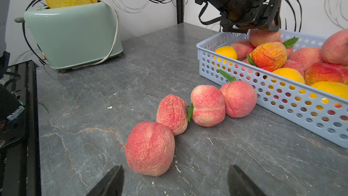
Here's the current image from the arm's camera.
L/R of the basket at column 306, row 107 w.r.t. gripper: right
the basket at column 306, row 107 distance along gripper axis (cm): 14.5
